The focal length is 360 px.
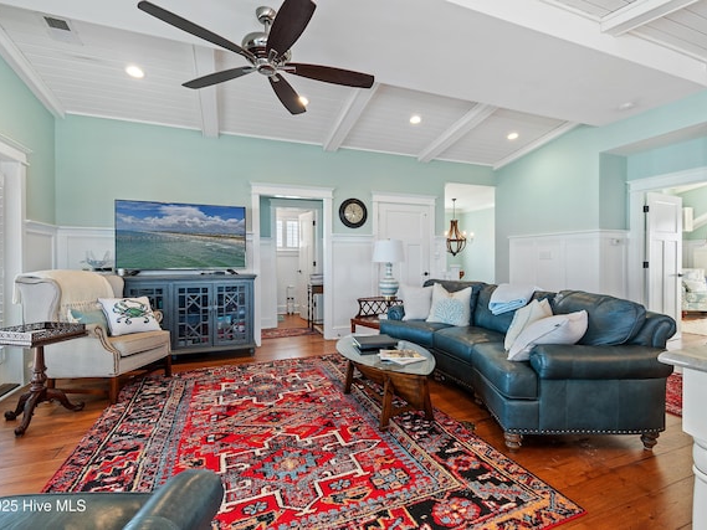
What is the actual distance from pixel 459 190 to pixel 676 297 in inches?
176

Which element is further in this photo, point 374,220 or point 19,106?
point 374,220

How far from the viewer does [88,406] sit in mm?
2974

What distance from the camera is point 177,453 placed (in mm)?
2190

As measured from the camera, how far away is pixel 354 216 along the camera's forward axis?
549 cm

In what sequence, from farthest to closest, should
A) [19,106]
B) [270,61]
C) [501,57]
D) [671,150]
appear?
[671,150], [19,106], [501,57], [270,61]

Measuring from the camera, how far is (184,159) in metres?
4.70

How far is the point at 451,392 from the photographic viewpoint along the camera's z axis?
3136 millimetres

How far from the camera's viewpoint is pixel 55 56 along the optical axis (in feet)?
11.2

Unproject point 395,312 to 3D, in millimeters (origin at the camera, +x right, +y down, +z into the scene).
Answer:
(508, 556, 4262)

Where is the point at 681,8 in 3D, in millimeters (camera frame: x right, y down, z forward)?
(2352, -1842, 2486)

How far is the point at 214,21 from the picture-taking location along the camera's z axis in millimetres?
2491

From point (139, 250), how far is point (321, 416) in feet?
10.1

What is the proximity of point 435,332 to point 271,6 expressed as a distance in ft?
9.47

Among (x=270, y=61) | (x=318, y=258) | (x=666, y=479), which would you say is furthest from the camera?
(x=318, y=258)

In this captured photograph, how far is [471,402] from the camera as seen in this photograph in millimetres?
2898

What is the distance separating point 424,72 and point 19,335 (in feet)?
11.6

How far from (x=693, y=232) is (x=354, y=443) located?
30.4 feet

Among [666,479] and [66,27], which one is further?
[66,27]

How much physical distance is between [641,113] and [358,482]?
4753mm

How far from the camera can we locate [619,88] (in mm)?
3341

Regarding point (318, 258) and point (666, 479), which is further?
point (318, 258)

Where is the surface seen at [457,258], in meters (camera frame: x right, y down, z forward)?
(3.23, -0.19, 11.00)
